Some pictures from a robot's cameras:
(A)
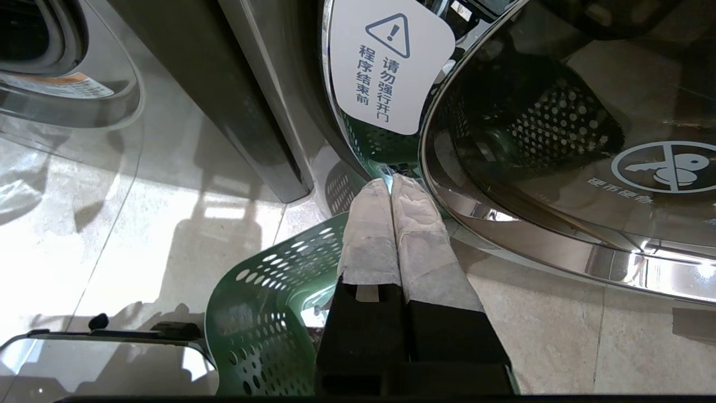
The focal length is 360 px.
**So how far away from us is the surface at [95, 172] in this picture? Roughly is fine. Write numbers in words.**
thirty-one inches

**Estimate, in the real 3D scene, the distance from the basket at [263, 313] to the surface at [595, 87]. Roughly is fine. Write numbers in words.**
twenty inches

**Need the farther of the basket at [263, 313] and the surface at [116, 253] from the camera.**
the surface at [116, 253]

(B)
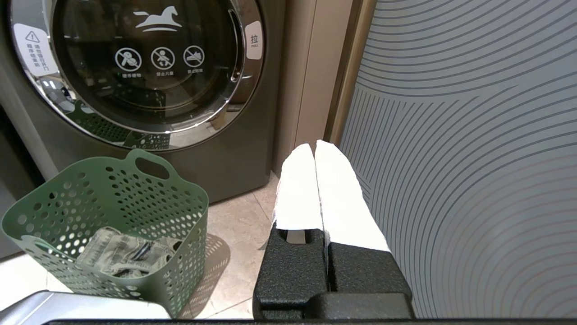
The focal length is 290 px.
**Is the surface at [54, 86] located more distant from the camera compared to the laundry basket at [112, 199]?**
no

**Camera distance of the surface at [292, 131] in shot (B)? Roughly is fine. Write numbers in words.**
forty-one inches

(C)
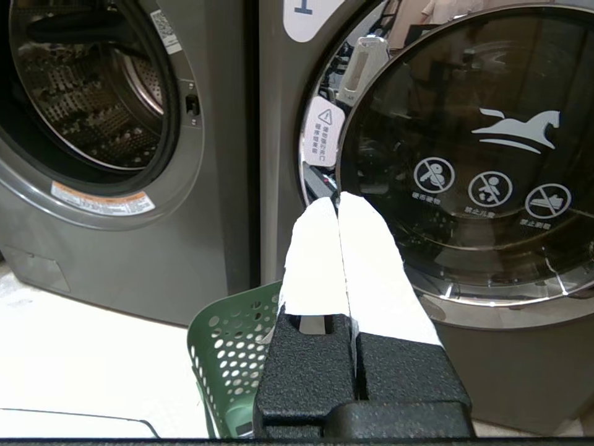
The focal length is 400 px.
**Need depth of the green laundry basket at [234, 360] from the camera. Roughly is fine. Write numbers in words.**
thirty inches

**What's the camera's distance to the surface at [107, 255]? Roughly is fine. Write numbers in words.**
thirty-six inches

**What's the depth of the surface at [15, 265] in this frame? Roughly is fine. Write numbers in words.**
forty-one inches

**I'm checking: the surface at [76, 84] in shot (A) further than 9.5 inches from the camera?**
yes

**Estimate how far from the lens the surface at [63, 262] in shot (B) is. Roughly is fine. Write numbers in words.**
twenty-three inches

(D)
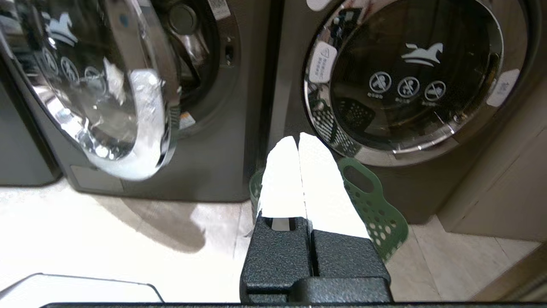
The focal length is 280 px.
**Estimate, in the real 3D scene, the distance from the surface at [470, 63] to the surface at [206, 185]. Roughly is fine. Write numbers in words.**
thirty-four inches

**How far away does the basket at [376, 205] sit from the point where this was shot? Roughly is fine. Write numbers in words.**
thirty-one inches

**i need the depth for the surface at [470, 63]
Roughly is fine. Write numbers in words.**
twenty-seven inches

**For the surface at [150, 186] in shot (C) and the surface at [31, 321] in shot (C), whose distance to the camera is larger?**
the surface at [31, 321] in shot (C)

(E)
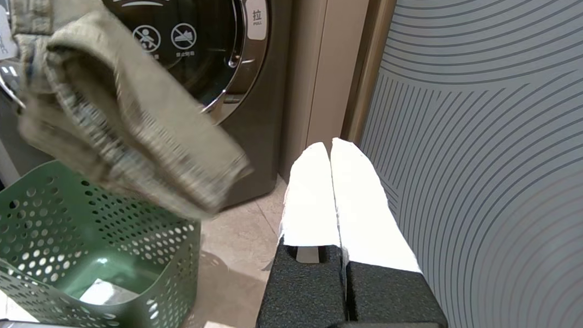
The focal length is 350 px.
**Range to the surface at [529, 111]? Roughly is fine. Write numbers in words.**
fifteen inches

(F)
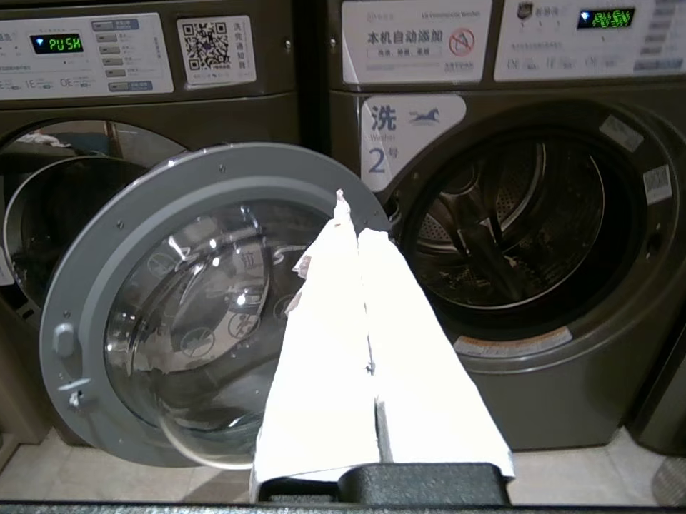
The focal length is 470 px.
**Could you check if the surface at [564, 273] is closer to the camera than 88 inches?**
yes

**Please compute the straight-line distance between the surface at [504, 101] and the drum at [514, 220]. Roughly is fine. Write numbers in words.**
twenty-seven inches

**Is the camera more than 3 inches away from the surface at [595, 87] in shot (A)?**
yes

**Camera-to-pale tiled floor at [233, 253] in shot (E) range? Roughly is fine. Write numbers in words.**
forty inches

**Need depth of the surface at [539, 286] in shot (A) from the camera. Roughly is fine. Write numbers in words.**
twenty-nine inches

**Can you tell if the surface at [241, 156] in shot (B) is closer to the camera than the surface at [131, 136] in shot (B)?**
no

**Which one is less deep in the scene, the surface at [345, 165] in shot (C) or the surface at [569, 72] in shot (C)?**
the surface at [569, 72] in shot (C)

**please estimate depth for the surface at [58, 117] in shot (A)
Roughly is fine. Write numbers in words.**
twenty inches

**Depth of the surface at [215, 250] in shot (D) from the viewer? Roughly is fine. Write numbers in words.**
thirty-six inches

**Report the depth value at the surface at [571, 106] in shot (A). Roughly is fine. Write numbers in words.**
seven inches

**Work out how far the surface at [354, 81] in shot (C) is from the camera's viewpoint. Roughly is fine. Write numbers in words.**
twenty inches

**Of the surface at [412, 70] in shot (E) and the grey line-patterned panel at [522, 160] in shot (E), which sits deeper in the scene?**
the surface at [412, 70] in shot (E)

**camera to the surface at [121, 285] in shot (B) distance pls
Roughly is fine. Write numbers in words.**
twenty-three inches

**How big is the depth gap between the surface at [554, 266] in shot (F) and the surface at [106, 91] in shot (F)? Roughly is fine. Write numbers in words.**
seventeen inches

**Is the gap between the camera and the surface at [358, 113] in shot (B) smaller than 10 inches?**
no

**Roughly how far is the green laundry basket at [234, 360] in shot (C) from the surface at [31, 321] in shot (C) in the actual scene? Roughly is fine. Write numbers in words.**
twenty-three inches

